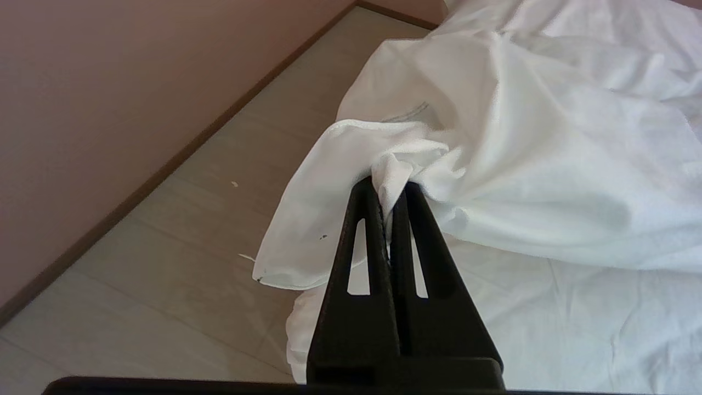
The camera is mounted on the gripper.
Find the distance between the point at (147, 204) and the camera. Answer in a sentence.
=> In camera coordinates, the point at (147, 204) has a depth of 109.3 cm.
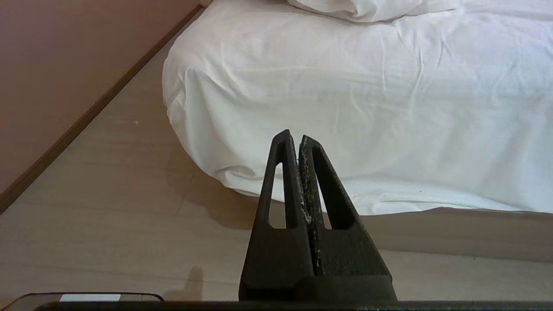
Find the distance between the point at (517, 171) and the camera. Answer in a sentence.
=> In camera coordinates, the point at (517, 171) has a depth of 45.1 cm.
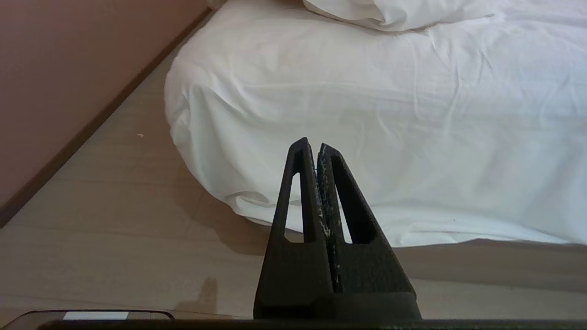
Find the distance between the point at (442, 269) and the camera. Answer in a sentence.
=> In camera coordinates, the point at (442, 269) has a depth of 70.0 cm.
